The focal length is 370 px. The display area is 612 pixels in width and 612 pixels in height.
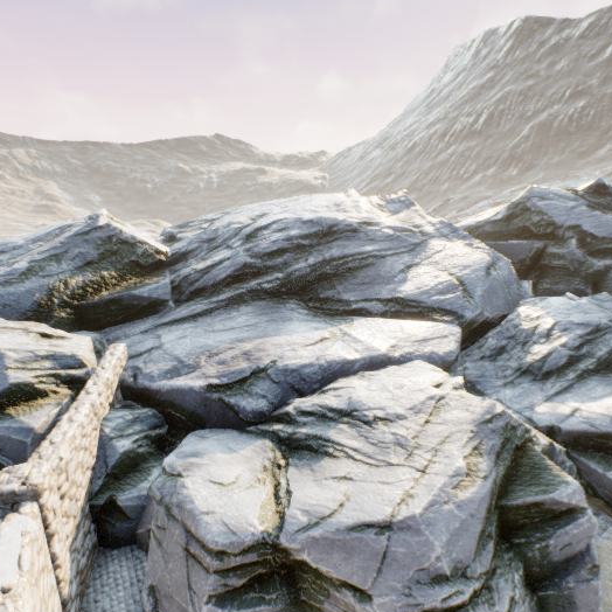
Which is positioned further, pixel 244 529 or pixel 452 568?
pixel 244 529

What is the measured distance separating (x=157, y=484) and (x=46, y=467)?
6.80 feet

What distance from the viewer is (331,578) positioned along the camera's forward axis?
17.1ft

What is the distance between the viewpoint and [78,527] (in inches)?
274

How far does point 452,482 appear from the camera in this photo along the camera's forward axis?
5702 mm

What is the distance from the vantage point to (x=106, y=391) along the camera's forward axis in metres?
9.21

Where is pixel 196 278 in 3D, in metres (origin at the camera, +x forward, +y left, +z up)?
(14.61, 4.40, 1.12)

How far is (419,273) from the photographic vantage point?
14.1 meters

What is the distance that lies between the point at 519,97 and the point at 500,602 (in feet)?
327

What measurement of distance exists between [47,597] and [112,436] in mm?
3806

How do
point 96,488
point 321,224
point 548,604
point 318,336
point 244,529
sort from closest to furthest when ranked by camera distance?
1. point 244,529
2. point 548,604
3. point 96,488
4. point 318,336
5. point 321,224

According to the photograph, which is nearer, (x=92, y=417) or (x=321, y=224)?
(x=92, y=417)

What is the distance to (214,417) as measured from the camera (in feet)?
30.5

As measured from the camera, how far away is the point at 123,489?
8.05 meters

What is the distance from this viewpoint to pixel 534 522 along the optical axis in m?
6.15

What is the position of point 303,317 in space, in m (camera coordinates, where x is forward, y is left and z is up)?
(12.72, 0.15, -0.35)

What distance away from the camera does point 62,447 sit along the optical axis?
21.4 ft

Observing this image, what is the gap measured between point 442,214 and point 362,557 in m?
68.7

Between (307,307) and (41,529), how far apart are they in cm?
950

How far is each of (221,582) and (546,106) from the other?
9597 centimetres

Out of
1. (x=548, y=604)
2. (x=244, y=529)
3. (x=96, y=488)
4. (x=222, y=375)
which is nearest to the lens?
(x=244, y=529)

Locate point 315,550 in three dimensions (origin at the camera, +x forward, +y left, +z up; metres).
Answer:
(5.30, -0.11, -3.34)

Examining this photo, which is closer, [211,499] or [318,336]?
[211,499]
